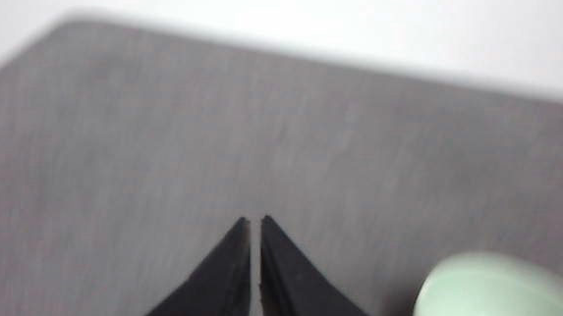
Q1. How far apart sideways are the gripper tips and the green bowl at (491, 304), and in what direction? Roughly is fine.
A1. 16 centimeters right

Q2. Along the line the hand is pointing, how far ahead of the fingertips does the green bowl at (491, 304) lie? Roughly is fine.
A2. around 14 centimeters

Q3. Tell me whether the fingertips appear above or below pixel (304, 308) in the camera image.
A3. above

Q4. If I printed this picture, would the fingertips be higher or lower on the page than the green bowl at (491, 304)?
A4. higher

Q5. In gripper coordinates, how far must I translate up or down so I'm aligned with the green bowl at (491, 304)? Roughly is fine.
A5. 15 centimeters down

